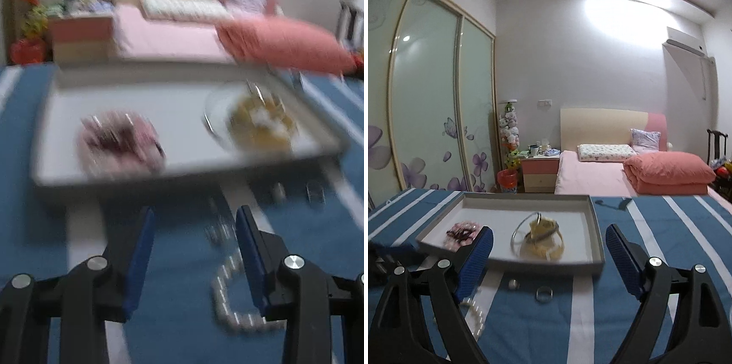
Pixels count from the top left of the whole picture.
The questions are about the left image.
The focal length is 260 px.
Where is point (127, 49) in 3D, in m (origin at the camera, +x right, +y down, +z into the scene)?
(-0.280, -0.644, 1.153)

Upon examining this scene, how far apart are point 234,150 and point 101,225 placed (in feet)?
0.511

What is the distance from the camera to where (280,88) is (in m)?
0.364

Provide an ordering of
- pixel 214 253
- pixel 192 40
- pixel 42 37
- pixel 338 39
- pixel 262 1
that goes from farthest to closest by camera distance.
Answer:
pixel 338 39 > pixel 262 1 > pixel 42 37 > pixel 192 40 > pixel 214 253

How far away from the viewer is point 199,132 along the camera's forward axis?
0.284 metres

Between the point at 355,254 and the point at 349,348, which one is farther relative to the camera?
the point at 355,254

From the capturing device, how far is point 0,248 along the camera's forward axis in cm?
15.9

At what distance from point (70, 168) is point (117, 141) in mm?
51

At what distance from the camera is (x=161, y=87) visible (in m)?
0.338

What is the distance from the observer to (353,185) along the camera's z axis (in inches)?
10.39

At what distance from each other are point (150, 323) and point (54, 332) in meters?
0.062

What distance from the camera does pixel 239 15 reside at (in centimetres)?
165.0

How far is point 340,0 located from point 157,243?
130.70 inches

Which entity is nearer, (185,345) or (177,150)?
(185,345)

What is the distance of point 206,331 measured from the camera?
5.88 inches

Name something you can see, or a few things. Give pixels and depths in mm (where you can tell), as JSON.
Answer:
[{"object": "pearl strand", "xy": [222, 302]}, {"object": "tray", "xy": [48, 170], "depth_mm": 209}]

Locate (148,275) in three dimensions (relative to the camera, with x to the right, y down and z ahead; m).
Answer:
(-0.023, 0.065, 0.172)

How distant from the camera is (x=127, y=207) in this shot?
0.206 m
